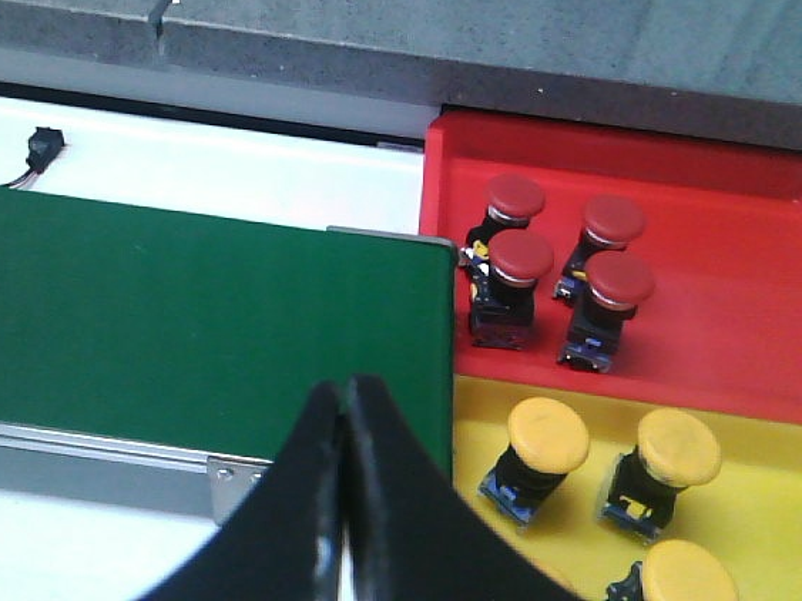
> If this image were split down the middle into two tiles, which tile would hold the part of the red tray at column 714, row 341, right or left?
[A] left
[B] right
B
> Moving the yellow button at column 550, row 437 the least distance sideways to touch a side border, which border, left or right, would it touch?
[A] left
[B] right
B
